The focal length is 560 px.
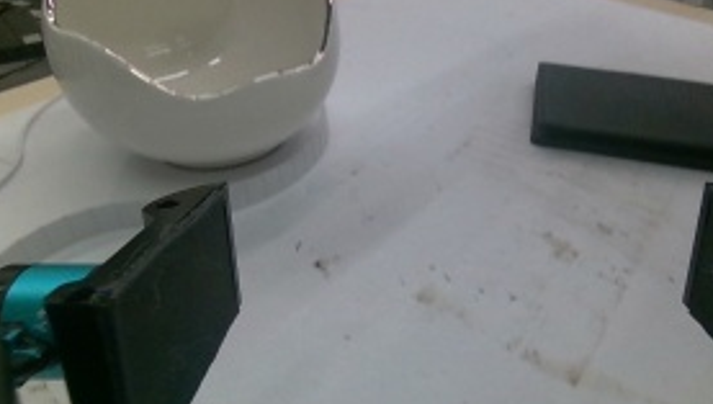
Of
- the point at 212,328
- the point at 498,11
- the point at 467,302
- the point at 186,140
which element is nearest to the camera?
the point at 212,328

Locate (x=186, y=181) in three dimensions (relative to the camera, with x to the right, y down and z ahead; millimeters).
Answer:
(-85, -10, 293)

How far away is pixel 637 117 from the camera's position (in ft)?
1.095

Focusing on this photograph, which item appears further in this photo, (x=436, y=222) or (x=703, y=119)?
(x=703, y=119)

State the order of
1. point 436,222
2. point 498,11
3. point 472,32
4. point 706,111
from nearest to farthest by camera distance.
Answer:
point 436,222
point 706,111
point 472,32
point 498,11

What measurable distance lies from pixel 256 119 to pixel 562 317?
16.2cm

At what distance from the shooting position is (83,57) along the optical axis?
0.241m

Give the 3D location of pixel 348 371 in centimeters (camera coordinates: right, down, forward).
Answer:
(-0.2, 6.5, 21.3)

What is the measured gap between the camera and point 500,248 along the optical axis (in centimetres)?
26.7

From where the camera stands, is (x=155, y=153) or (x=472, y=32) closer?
(x=155, y=153)

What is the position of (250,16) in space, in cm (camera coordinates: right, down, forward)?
(-5.9, -10.6, 32.7)

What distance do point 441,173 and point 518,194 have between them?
0.045 metres

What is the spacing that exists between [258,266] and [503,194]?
0.447 feet

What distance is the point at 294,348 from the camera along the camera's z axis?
0.730 feet

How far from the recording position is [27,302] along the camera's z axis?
79 millimetres

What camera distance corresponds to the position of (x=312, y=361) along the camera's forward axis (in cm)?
21.7

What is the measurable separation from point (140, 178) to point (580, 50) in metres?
0.367

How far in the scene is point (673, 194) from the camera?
0.989 feet

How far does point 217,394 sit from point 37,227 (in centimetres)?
12.3

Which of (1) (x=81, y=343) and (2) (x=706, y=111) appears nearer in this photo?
(1) (x=81, y=343)

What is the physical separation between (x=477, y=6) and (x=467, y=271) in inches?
15.05

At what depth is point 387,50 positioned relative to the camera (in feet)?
1.508

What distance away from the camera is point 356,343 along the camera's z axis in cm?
22.3
